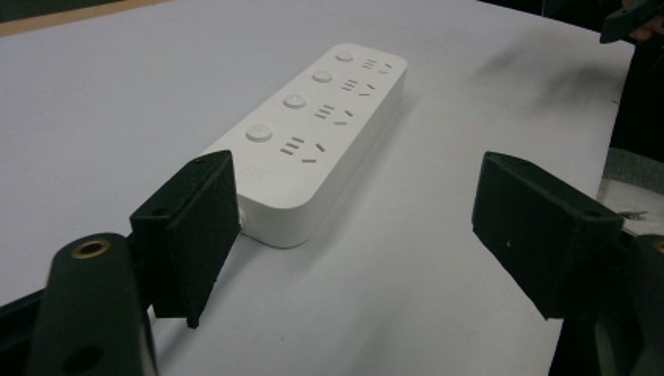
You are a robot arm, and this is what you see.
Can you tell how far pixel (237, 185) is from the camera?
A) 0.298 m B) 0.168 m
B

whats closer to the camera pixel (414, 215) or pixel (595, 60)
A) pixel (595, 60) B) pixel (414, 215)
B

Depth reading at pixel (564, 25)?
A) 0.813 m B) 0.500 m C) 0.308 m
B

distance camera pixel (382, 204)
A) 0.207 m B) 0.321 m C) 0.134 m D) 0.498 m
A

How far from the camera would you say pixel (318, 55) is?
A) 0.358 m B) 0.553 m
A

